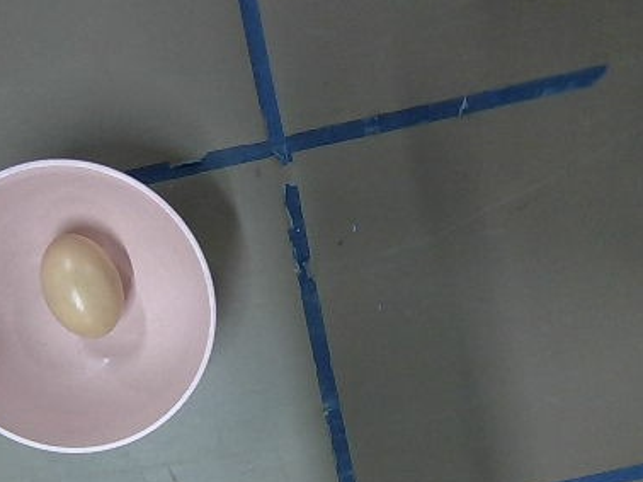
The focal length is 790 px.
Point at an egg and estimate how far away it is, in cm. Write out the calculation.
Location: (79, 276)
Edge pixels: (52, 242), (110, 329)
Apparent span = √((110 − 52)² + (329 − 242)²) = 105 px
True span ≈ 5.6 cm
Distance from the camera = focal length × true span / apparent span = 790 × 5.6 / 105 = 42.1 cm
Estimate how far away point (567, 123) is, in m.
0.44
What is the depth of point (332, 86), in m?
0.43
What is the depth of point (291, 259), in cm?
45.5
